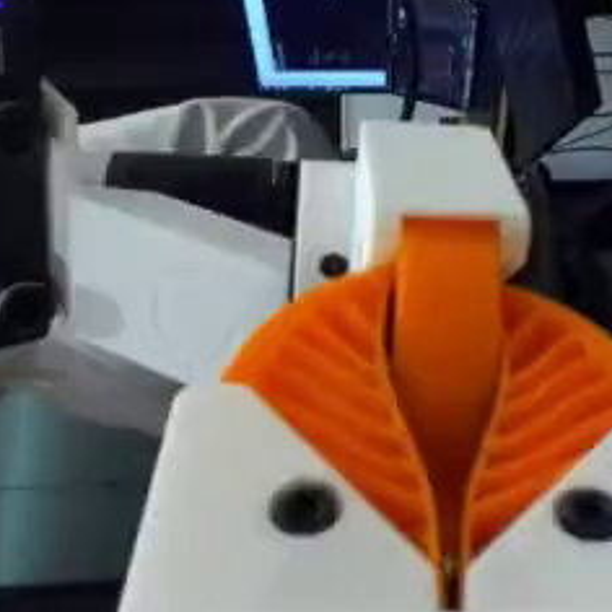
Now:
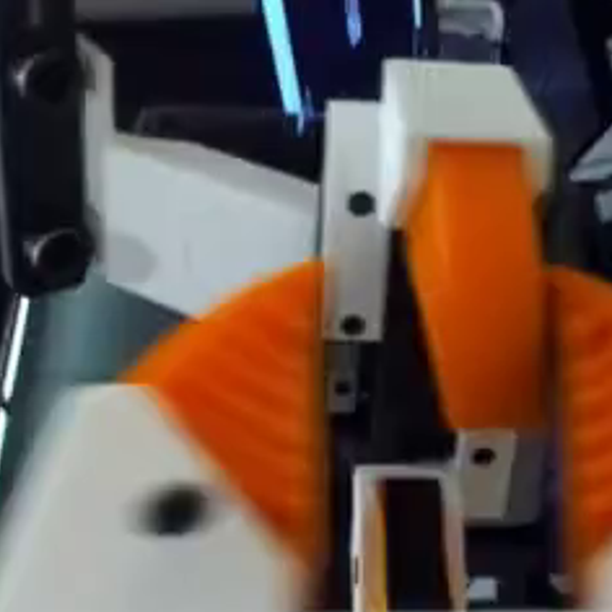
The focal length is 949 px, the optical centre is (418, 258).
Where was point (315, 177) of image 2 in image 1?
[287, 232]
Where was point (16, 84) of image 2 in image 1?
out of view
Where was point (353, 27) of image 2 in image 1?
out of view
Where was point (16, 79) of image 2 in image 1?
out of view
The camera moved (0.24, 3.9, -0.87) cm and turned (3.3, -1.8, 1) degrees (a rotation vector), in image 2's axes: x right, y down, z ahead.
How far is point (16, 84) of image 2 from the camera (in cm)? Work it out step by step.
In image 1: out of view, so can't triangulate
Depth by eye ~ 30.8 cm
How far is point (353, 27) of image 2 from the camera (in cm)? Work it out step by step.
In image 1: out of view, so can't triangulate
Depth by eye ~ 214.6 cm
